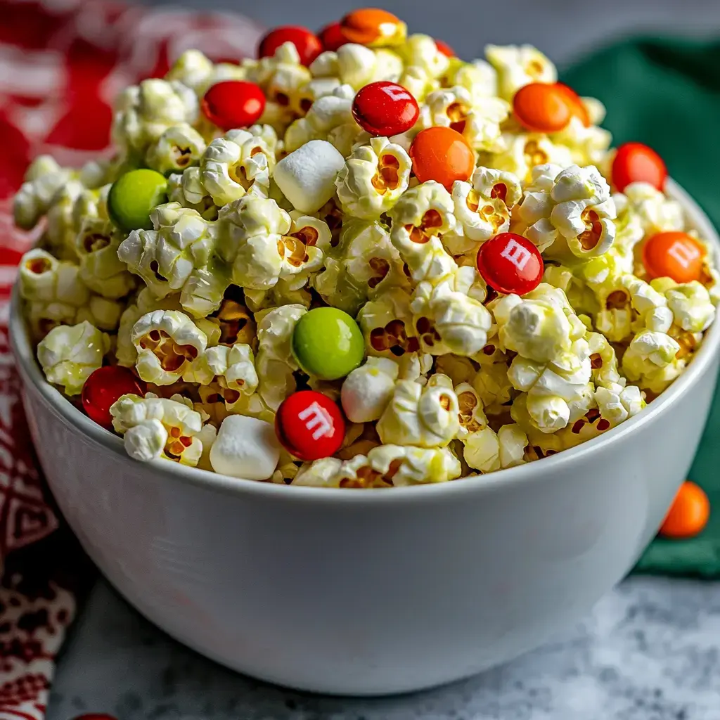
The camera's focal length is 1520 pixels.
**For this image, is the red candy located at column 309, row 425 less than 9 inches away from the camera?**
No

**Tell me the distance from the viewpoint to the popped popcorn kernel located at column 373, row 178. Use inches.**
The popped popcorn kernel located at column 373, row 178 sits about 11.2 inches away.

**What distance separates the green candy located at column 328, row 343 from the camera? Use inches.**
It's about 11.0 inches away.

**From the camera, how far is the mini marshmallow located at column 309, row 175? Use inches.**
Looks like 11.4 inches.

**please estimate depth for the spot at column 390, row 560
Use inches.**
Estimated at 11.0 inches.

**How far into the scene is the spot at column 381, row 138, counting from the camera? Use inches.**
It's 11.5 inches away.

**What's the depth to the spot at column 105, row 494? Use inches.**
Somewhere near 11.6 inches.

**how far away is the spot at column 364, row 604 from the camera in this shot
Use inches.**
11.3 inches, roughly.

